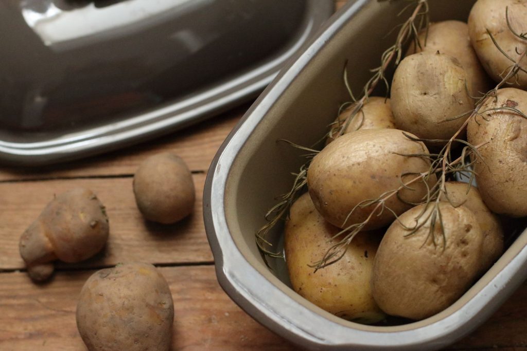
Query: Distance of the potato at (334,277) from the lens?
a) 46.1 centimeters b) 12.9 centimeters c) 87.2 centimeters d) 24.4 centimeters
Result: a)
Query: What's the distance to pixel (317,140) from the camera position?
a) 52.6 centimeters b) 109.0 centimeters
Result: a)
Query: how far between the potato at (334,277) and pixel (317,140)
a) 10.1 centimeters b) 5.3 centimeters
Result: a)
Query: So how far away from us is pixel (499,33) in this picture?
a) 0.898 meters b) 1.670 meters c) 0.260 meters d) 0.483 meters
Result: d)
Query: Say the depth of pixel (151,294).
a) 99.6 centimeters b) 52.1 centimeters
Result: b)
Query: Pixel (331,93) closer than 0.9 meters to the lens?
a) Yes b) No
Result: a)
